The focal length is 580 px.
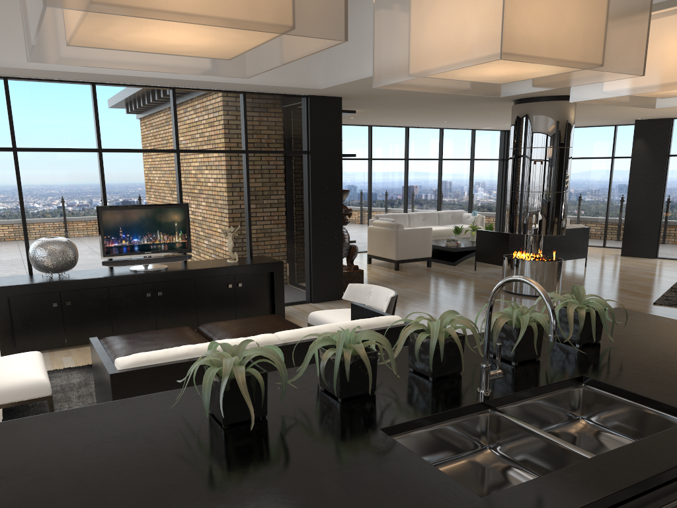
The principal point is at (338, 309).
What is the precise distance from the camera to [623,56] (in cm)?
156

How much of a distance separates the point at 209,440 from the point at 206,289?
5219 mm

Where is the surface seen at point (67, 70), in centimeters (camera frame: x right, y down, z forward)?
(-260, -230, 561)

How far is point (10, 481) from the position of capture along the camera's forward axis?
1.41 meters

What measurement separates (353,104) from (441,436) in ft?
25.0

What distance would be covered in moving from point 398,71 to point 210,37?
641 millimetres

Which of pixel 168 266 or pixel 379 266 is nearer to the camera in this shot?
pixel 168 266

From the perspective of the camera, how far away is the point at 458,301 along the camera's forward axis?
814 centimetres

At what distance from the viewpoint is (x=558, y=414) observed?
208 centimetres

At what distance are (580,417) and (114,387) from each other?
2316mm

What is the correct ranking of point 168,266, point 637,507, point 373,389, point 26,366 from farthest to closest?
point 168,266 > point 26,366 > point 373,389 > point 637,507

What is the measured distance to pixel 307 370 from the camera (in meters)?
2.18

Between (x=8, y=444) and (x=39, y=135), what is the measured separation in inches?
218

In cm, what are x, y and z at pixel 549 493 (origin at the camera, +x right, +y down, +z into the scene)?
(49, 42, 134)

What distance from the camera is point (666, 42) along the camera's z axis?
1.90 m

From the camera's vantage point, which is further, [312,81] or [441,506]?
[312,81]

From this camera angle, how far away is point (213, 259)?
717 cm

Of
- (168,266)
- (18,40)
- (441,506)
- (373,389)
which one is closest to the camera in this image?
(441,506)

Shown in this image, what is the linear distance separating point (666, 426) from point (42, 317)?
18.7 ft

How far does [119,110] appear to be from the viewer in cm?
650

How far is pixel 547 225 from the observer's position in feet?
26.5

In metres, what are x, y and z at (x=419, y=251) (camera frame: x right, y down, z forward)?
(1.50, -1.09, 10.83)

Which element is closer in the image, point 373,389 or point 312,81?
point 373,389
